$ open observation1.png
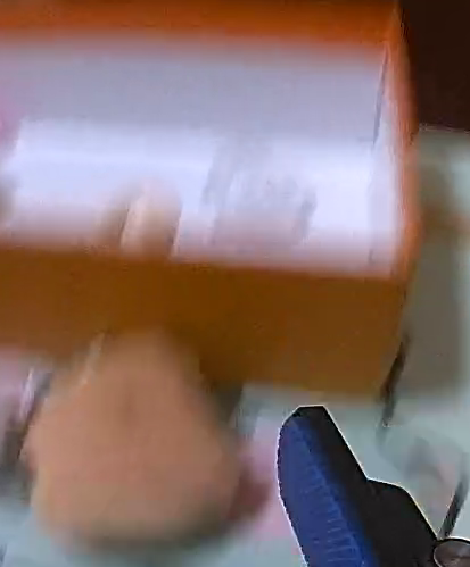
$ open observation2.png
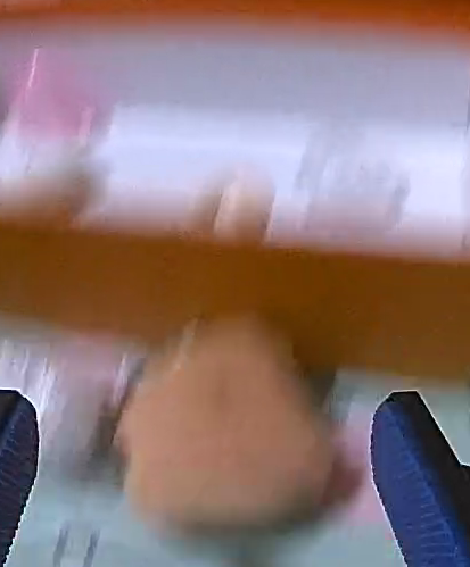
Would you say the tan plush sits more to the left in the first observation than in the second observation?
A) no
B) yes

B)

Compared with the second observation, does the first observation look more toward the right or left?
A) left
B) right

B)

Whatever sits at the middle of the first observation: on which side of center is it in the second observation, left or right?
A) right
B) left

A)

